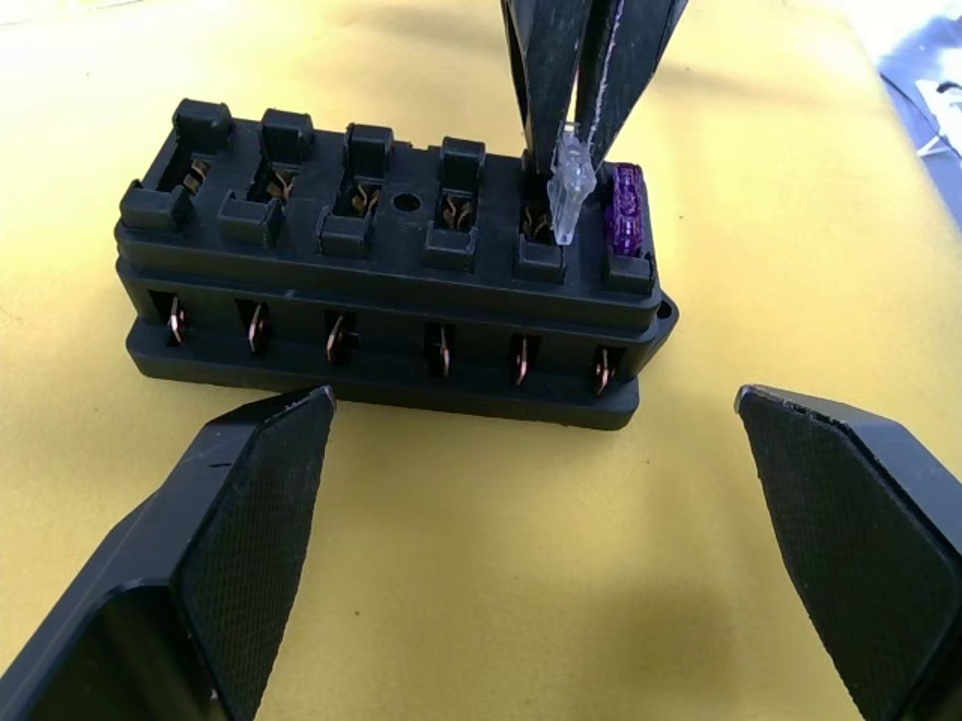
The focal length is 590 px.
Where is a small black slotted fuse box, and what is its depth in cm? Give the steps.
Position in the image: (295, 256)
Edge pixels: (115, 232), (666, 296)
Apparent size = sqrt((666 - 115)**2 + (296 - 232)**2) = 555 px
True size ~ 8.9 cm
Distance from the camera = focal length * true size / apparent size = 590 * 8.9 / 555 = 9.5 cm
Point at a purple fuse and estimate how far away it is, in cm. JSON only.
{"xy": [623, 217], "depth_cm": 9.6}
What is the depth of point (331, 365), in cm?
10.5
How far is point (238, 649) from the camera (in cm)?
6.4
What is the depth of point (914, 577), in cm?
6.1
